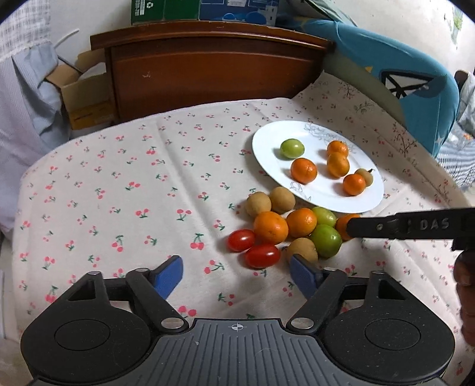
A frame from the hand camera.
Q1. Which is closer to the camera if you compare the red cherry tomato at (x=241, y=240) and the plate? Reply in plain English.
A1. Of the red cherry tomato at (x=241, y=240) and the plate, nearest the camera position is the red cherry tomato.

Q2. Quick check: width of the red cherry tomato at (x=241, y=240)? A rough figure will do. Reply in plain English.
A2. The red cherry tomato at (x=241, y=240) has a width of 1 inch.

Q3. Between the green fruit at (x=325, y=237) and the cherry-print cloth, what's closest to the camera? Reply in plain English.
A3. Of the green fruit at (x=325, y=237) and the cherry-print cloth, nearest the camera position is the green fruit.

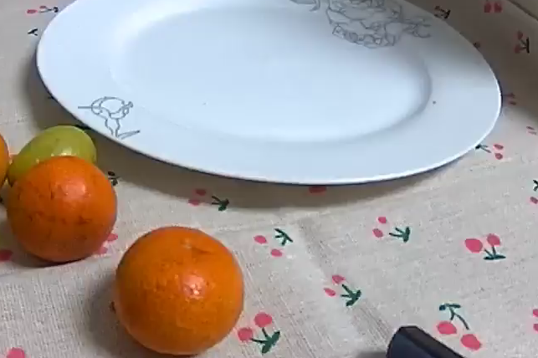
Q4. Which is closer to the camera if you compare the white plate and the orange at (x=180, y=283)? Reply in plain English.
A4. Of the white plate and the orange at (x=180, y=283), nearest the camera position is the orange.

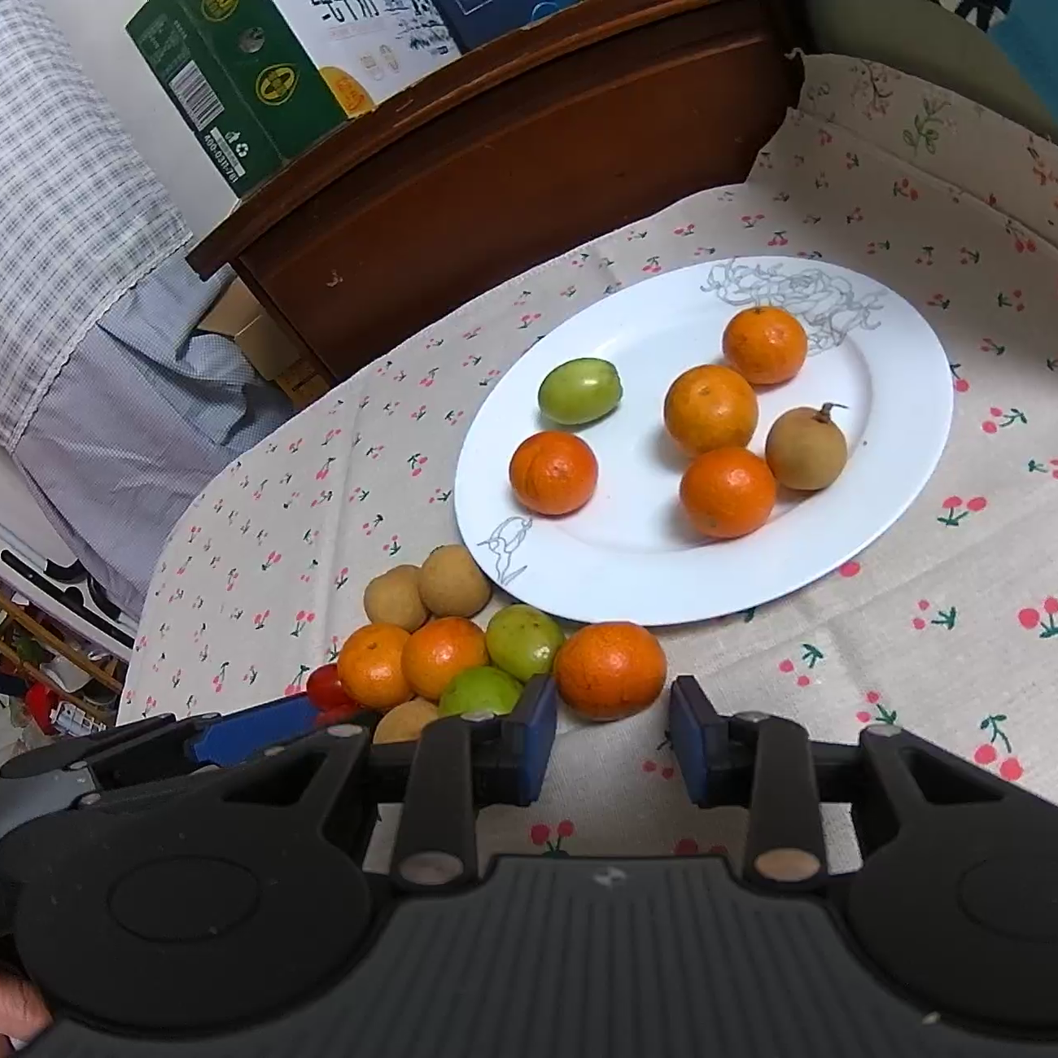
Q5. Which is closer to the camera if you compare the white plate and the green fruit at (x=577, y=391)? Reply in plain English.
A5. Of the white plate and the green fruit at (x=577, y=391), nearest the camera position is the white plate.

